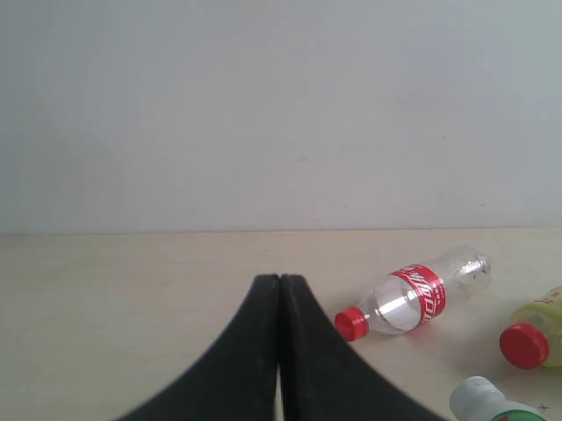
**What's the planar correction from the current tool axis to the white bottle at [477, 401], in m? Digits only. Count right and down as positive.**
[0.143, 0.185]

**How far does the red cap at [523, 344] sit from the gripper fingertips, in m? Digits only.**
0.394

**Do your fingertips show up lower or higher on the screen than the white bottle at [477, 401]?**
higher

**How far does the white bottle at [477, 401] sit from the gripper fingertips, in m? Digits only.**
0.275

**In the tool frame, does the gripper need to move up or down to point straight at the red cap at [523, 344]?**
down

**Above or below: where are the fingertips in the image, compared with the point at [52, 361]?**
above

